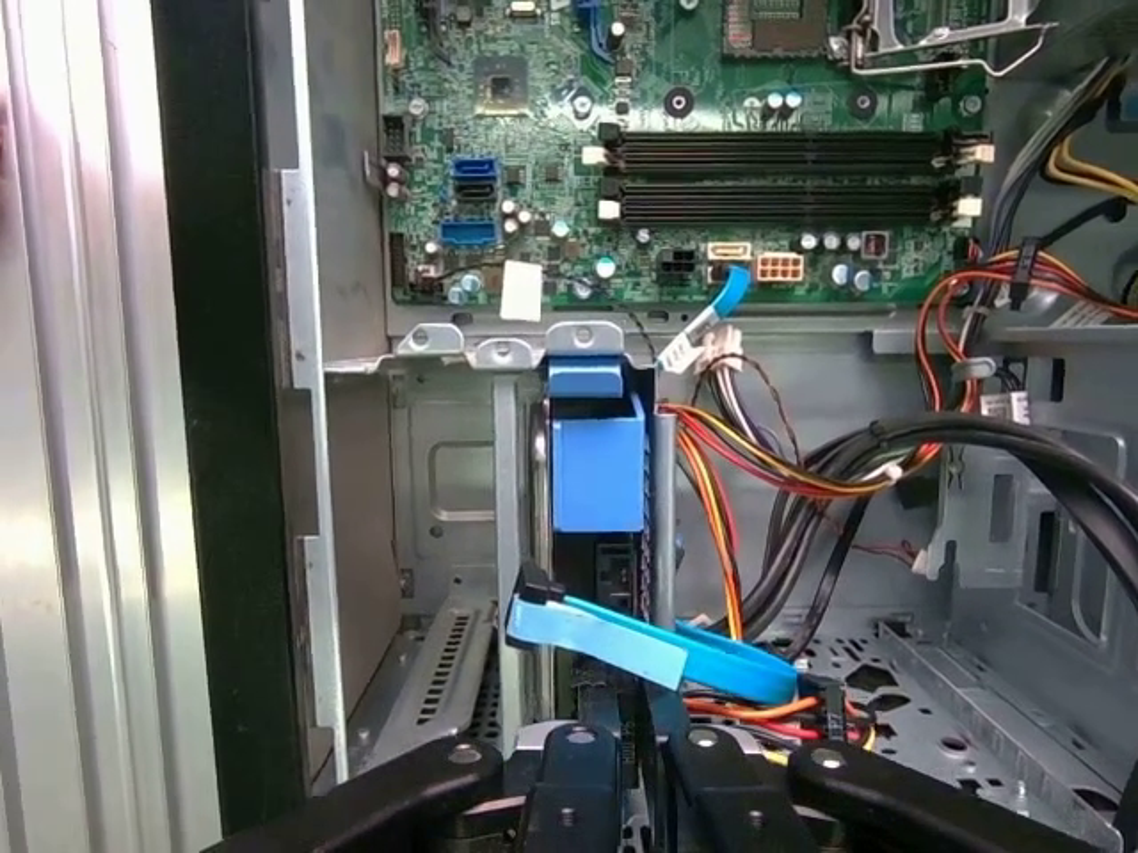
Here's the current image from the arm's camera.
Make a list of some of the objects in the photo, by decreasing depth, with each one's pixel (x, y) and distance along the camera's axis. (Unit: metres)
1. black RAM slot: [642, 205]; 0.293 m
2. black RAM slot: [694, 155]; 0.291 m
3. green motherboard: [630, 151]; 0.289 m
4. red and yellow wire: [710, 489]; 0.282 m
5. black cable bundle: [1090, 494]; 0.215 m
6. blue plastic drive bracket: [598, 475]; 0.165 m
7. blue plastic drive bracket: [664, 658]; 0.141 m

